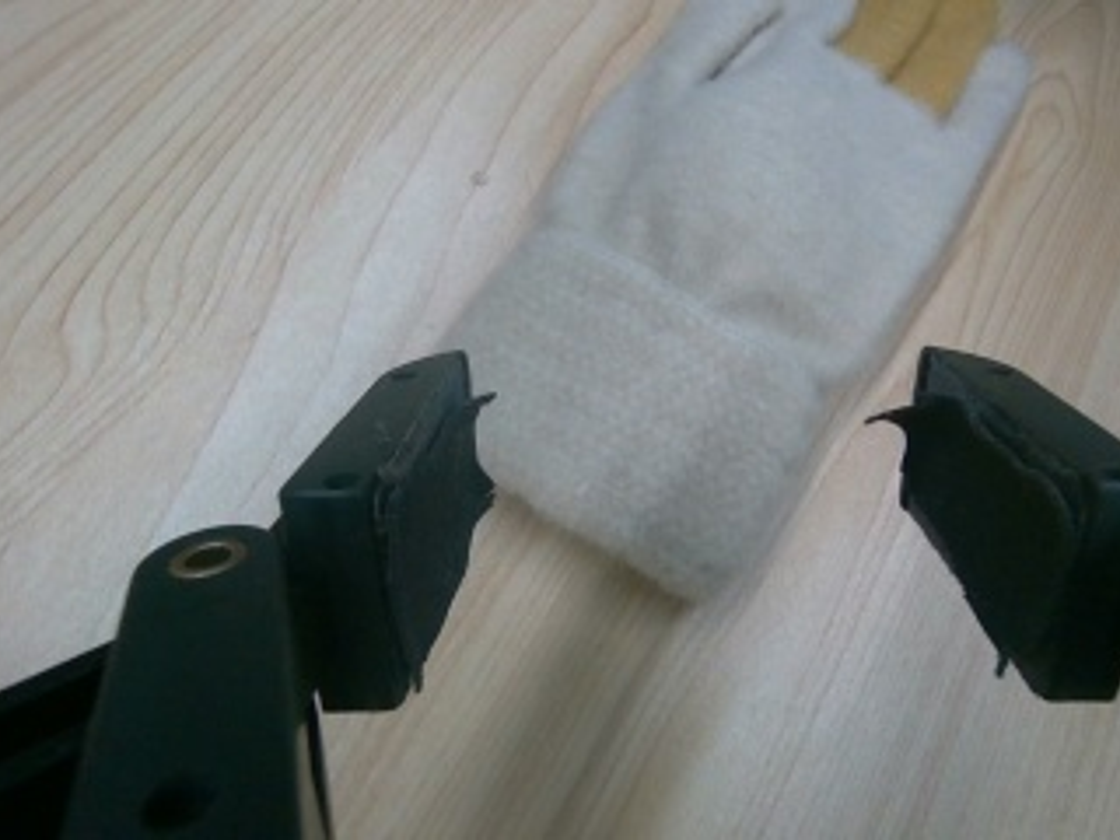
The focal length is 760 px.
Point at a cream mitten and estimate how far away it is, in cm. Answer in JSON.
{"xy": [673, 330], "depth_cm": 15.4}
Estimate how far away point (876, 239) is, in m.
0.172
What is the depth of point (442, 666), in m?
0.144
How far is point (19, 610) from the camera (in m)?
0.138
